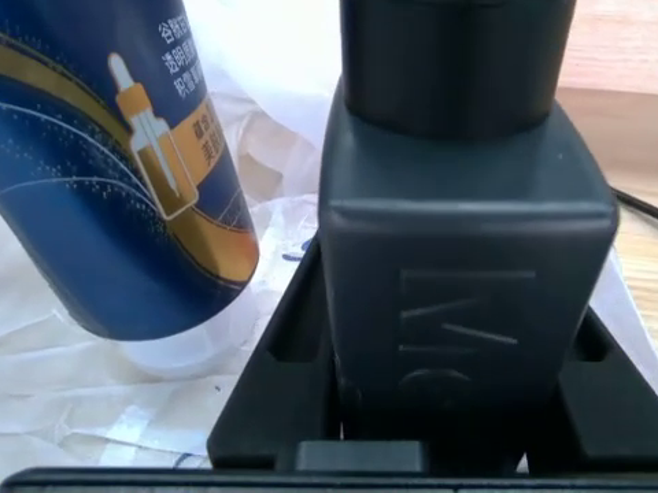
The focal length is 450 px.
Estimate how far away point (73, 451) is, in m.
0.117
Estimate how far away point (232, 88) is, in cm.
17.6
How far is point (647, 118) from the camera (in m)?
0.281
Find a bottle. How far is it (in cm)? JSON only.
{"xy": [92, 149], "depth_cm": 8.3}
